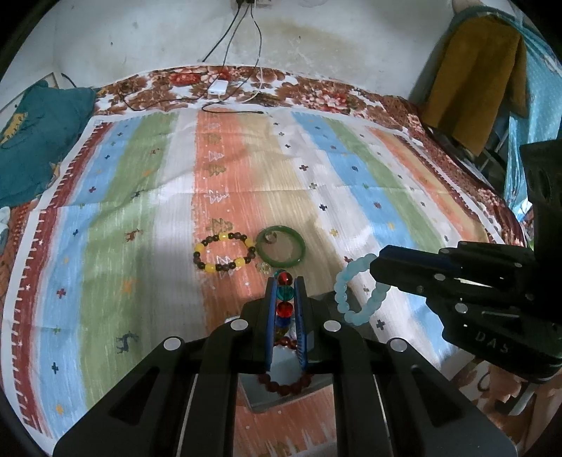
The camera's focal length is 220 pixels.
1. The striped bed cloth near (141, 197) closer than the spot at (348, 69)? Answer in JSON.
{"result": true}
2. Tell me the distance between the striped bed cloth near (141, 197) and the spot at (469, 214). In cm, please. Answer in JSON.
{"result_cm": 94.9}
3. The spot at (206, 320) to the spot at (348, 69), how far in cm? Answer in JSON.
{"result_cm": 124.0}
4. Is the spot at (183, 140) in excess of 100 cm from the lens? Answer in JSON.
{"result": false}
5. Which is the far one, the spot at (278, 259) or the spot at (269, 109)? Answer in JSON.
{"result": "spot at (269, 109)"}
6. How much larger is the depth of the spot at (469, 214) than that of the spot at (206, 320) in cm? Answer in JSON.
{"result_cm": 34.3}
7. how far away is the spot at (292, 142) from the camera in this shot
In cm, please. Answer in JSON.
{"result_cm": 53.3}
